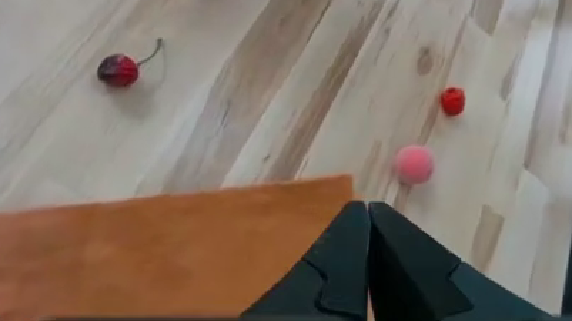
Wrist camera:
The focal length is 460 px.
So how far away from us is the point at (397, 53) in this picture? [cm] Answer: approx. 42.2 cm
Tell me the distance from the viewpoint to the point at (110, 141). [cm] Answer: approx. 29.6 cm
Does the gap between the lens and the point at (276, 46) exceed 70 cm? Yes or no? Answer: no
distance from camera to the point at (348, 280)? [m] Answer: approx. 0.067 m
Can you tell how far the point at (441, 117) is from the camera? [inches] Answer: approx. 16.9 in
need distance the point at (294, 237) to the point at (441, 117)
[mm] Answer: approx. 199 mm
